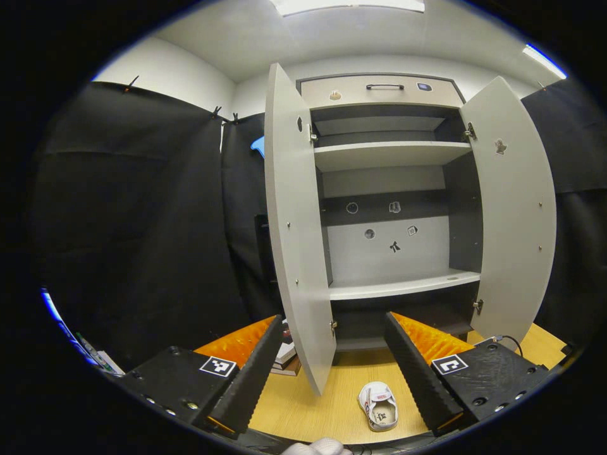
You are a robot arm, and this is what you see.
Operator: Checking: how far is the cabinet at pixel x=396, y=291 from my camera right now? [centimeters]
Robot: 45.0 cm
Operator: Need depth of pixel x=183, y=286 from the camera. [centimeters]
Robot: 72.8 cm
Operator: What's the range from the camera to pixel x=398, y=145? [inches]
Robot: 16.9 in
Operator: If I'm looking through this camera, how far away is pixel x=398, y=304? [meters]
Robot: 0.648 m
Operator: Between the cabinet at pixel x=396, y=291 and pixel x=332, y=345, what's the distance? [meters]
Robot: 0.238 m
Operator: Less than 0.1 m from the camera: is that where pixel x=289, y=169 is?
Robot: no
